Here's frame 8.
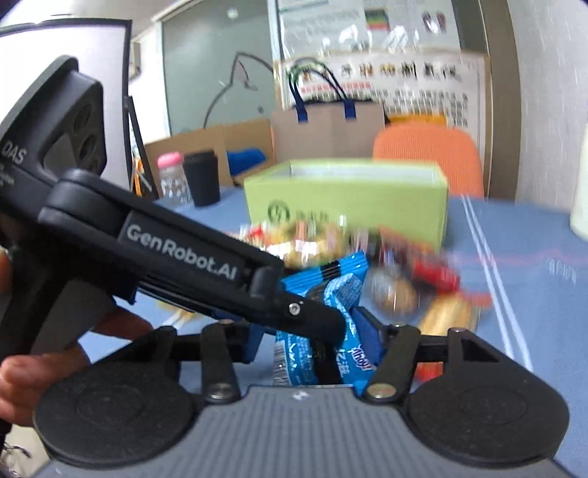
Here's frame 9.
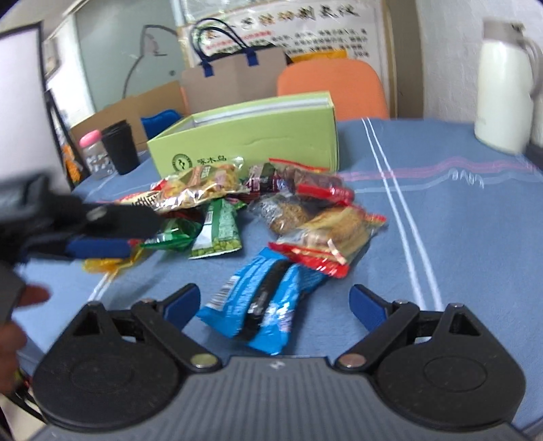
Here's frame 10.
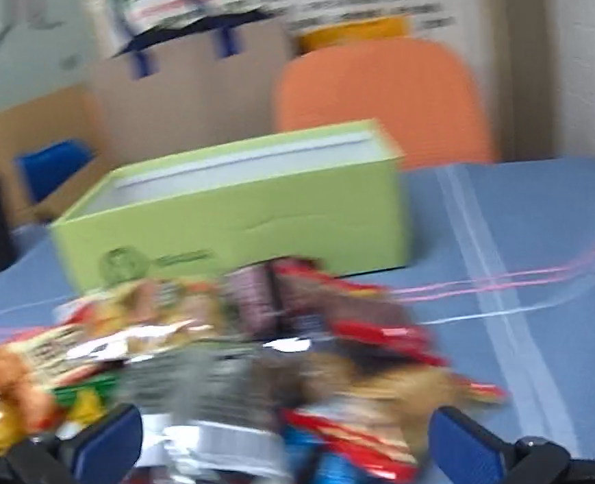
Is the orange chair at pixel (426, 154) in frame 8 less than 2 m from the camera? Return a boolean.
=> True
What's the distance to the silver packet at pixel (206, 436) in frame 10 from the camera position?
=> I'd say 0.178 m.
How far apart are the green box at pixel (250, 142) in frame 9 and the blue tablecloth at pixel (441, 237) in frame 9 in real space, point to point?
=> approx 0.253 m
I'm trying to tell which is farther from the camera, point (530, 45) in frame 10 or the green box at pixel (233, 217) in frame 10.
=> Point (530, 45) in frame 10 is further.
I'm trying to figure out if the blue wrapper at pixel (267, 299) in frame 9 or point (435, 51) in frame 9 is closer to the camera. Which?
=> The blue wrapper at pixel (267, 299) in frame 9 is nearer.
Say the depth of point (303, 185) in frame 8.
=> Approximately 0.359 m.
